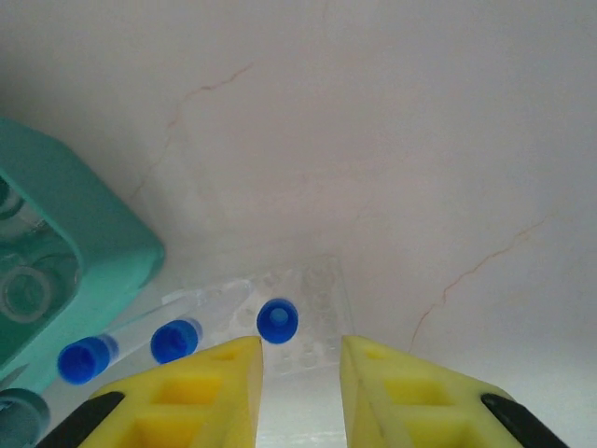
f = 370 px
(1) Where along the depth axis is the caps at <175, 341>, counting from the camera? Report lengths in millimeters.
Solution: 135 mm
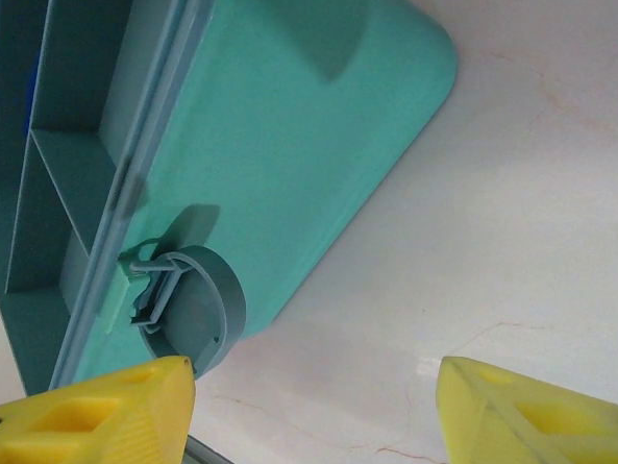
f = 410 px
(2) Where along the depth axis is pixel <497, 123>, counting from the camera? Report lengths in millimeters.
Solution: 162 mm
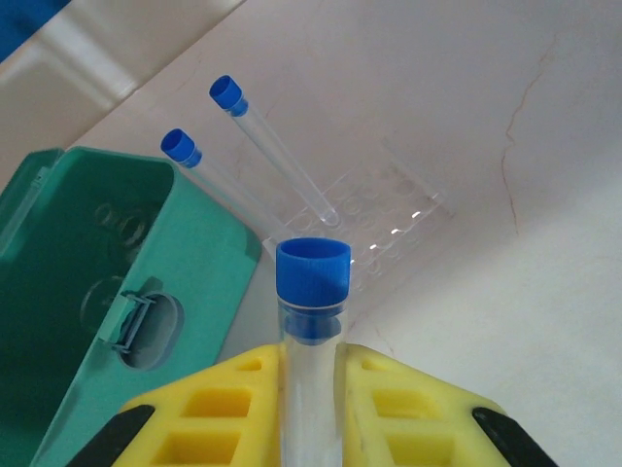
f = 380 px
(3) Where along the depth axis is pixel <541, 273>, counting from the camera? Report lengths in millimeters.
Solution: 254 mm
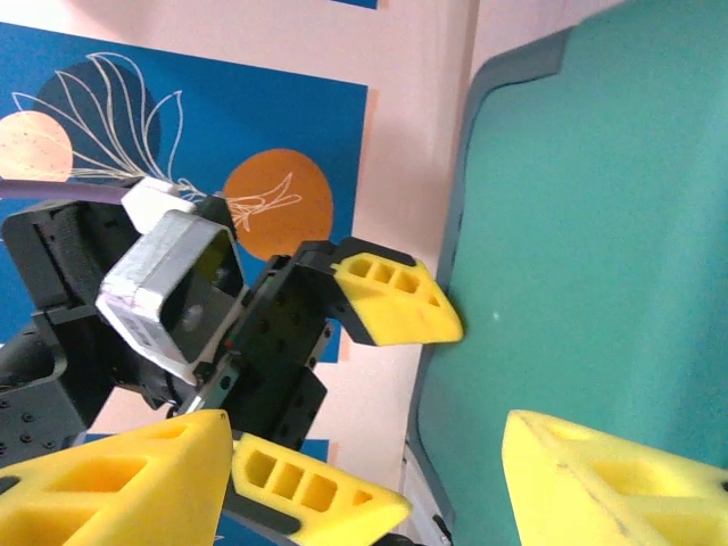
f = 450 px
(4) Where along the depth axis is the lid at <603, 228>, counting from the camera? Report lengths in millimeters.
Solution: 123 mm
